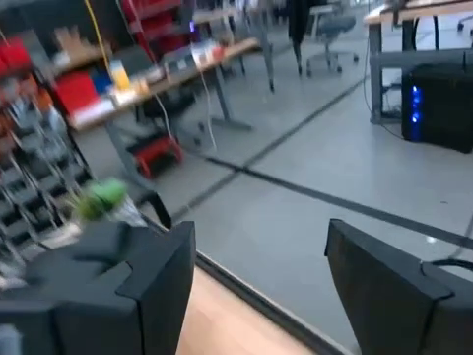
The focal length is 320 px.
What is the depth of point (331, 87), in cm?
347.7
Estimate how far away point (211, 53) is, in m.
2.786
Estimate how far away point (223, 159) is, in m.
2.794
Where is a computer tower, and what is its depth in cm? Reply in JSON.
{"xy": [447, 90], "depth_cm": 198.8}
